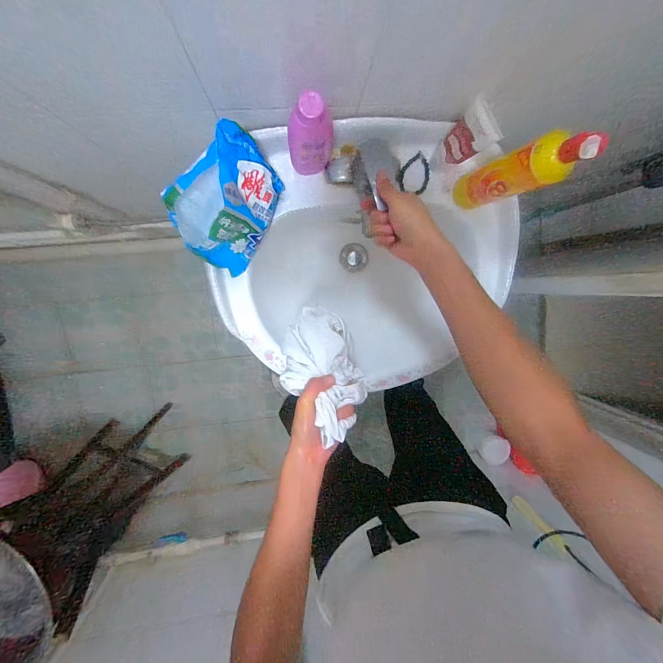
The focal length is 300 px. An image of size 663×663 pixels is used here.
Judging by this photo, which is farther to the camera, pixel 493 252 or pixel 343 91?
pixel 343 91

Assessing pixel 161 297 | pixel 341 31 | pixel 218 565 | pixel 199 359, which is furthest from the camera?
pixel 199 359

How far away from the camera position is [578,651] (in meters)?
0.23

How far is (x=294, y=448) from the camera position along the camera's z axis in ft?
1.33

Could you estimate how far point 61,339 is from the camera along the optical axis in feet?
3.38

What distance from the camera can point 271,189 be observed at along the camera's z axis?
17.88 inches

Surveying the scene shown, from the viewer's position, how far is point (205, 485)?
139.0 centimetres

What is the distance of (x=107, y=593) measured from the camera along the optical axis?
0.92 metres

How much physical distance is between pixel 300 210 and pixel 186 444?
125.0 cm

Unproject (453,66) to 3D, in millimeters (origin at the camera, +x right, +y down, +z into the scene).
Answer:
(266, -577, 653)

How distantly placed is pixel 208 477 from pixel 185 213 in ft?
4.44

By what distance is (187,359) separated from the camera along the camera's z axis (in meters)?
1.36

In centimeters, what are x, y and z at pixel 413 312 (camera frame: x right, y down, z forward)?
(18.8, -4.4, 68.5)

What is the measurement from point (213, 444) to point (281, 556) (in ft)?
4.00

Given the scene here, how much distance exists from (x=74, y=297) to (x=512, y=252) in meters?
1.30

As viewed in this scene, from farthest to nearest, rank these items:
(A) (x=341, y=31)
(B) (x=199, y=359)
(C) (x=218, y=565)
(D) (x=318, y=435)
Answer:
(B) (x=199, y=359), (C) (x=218, y=565), (A) (x=341, y=31), (D) (x=318, y=435)

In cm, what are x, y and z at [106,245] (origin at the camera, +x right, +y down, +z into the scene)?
(-76.1, -29.0, 101.3)

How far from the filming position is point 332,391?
1.383ft

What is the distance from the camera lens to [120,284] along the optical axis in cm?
111.9

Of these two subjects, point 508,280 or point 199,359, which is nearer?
point 508,280

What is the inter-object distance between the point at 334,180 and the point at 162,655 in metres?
1.41

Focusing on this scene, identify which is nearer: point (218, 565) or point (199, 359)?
point (218, 565)

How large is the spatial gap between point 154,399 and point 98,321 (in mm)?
392
